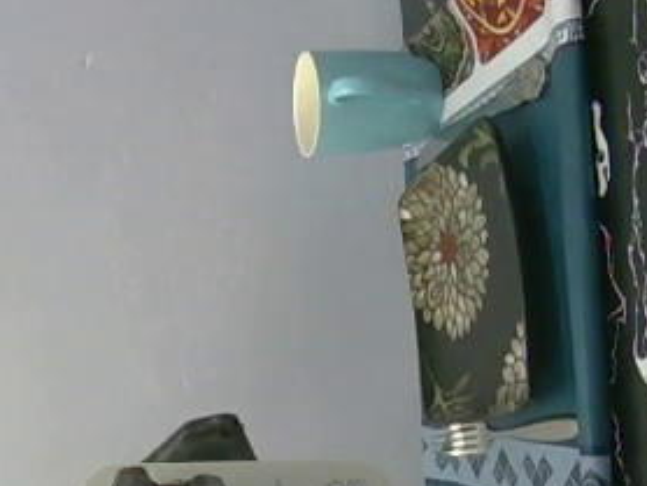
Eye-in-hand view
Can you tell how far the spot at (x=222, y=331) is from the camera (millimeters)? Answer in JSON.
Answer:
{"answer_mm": 830}
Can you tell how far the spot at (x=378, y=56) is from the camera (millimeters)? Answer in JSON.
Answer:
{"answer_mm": 740}
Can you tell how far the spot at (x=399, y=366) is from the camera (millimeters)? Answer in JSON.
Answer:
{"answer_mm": 862}
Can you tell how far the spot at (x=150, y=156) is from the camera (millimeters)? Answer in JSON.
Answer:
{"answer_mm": 837}
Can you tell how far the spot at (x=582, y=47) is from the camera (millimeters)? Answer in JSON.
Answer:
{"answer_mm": 550}
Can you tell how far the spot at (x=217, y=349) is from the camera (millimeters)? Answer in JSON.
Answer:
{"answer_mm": 827}
